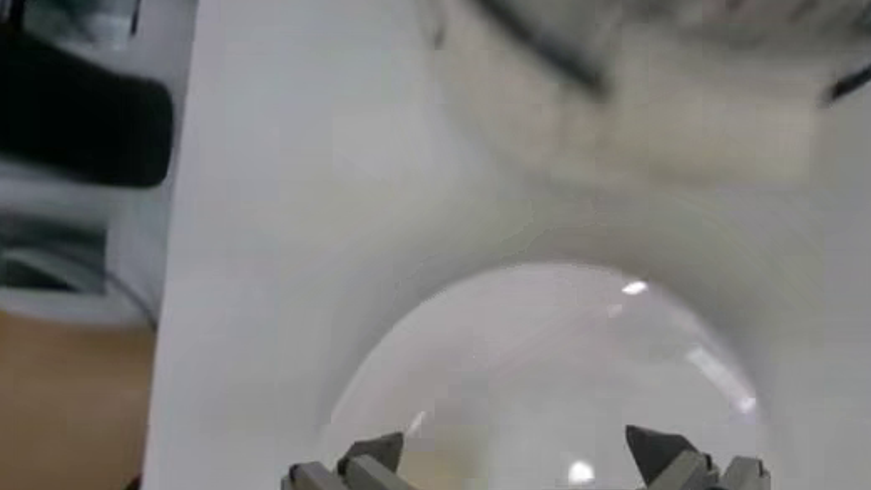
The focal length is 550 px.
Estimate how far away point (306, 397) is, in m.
0.372
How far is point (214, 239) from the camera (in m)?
0.371
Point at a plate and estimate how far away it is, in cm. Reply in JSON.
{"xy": [522, 390], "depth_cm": 38.4}
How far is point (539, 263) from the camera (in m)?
0.393
